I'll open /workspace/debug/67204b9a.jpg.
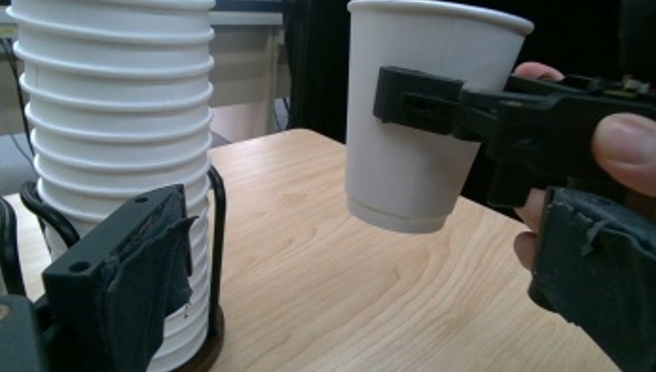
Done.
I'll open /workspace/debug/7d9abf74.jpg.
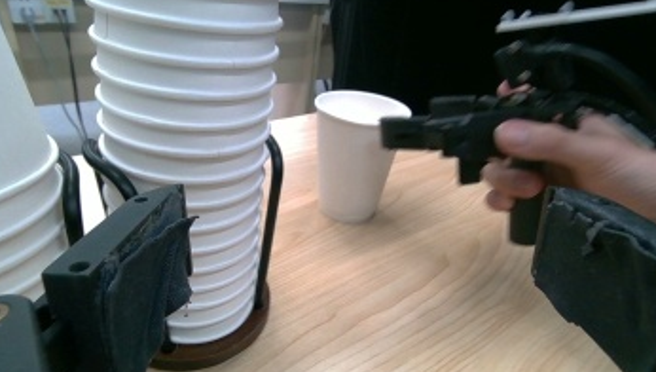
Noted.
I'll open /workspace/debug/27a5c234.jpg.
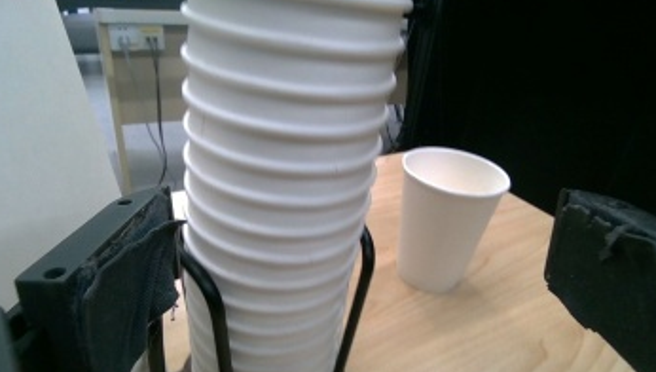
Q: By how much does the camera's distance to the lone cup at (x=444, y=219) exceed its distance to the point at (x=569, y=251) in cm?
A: It's 24 centimetres deeper.
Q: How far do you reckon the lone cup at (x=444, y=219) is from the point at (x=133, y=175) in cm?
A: Roughly 171 centimetres.
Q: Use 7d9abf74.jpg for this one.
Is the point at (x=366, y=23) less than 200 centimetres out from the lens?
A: yes
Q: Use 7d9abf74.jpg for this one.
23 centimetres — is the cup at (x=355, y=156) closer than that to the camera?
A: no
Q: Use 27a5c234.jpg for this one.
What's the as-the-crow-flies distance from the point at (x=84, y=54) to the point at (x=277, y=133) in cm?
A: roughly 357 centimetres
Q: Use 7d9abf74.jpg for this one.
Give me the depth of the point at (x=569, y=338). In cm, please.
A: About 31 centimetres from the camera.
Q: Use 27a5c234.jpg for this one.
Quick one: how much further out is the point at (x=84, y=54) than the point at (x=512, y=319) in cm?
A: About 272 centimetres.
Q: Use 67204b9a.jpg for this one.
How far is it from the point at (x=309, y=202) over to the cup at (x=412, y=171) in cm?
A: Around 30 centimetres, point to point.
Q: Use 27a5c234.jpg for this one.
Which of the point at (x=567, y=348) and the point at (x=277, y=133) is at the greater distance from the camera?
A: The farther one is the point at (x=567, y=348).
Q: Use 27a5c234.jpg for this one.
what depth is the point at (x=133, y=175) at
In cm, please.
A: 176 centimetres or so.
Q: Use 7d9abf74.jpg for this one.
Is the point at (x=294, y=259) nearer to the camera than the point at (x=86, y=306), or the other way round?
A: The point at (x=86, y=306) is nearer.
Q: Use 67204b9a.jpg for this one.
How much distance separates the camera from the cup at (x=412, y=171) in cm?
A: It's 20 centimetres away.
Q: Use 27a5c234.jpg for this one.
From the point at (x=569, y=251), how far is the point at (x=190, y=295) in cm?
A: approx 17 centimetres
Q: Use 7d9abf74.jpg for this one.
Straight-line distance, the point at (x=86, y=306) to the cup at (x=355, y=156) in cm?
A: Around 31 centimetres.
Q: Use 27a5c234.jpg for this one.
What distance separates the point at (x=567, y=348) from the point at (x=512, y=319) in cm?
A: 4 centimetres
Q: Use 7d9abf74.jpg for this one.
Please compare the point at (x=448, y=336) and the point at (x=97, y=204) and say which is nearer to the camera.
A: Going with the point at (x=448, y=336).
